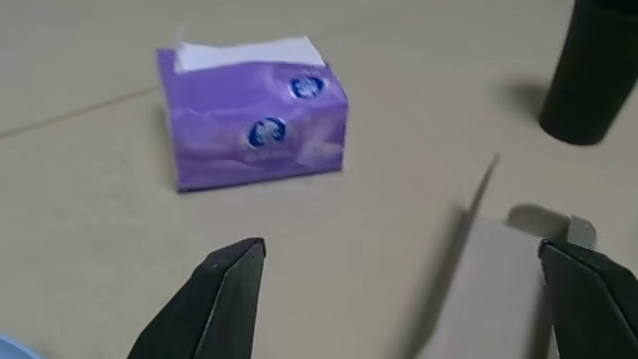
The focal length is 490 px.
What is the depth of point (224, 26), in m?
0.526
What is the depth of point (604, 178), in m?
0.401
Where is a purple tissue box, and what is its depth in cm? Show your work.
Position in the image: (249, 121)
Edges: (168, 120), (346, 98)
Size in the image = √((346 - 168)² + (120 - 98)²) = 179 px
Actual size ≈ 11.3 cm
Depth = focal length · actual size / size in the image = 490 · 11.3 / 179 = 30.9 cm
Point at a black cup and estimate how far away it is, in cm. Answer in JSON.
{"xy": [622, 24], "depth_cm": 35.2}
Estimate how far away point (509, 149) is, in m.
0.417
